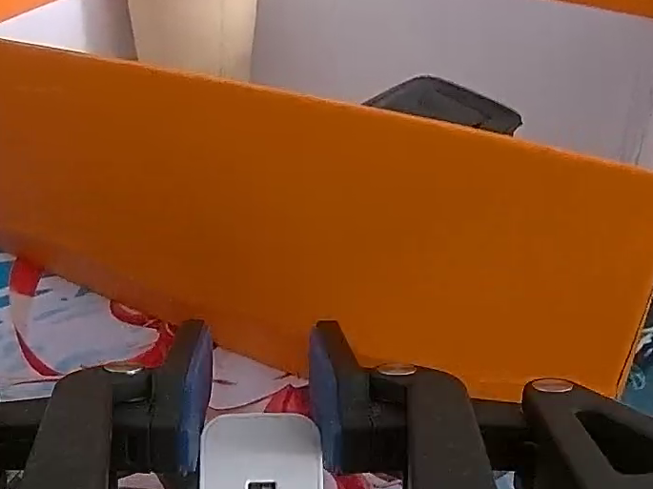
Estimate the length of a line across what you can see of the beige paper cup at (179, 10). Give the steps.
Real size: about 6.7 cm
Edge pixels: (127, 4), (256, 20)
Size in the image = sqrt((256 - 127)^2 + (20 - 4)^2) = 130 px
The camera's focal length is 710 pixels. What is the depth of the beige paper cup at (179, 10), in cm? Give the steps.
Depth = focal length * real size / size in the image = 710 * 6.7 / 130 = 36.6 cm
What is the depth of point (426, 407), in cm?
8.5
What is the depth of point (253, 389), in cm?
23.0
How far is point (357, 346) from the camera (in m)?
0.210
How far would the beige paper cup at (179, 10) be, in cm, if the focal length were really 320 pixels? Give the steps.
Depth = focal length * real size / size in the image = 320 * 6.7 / 130 = 16.5 cm
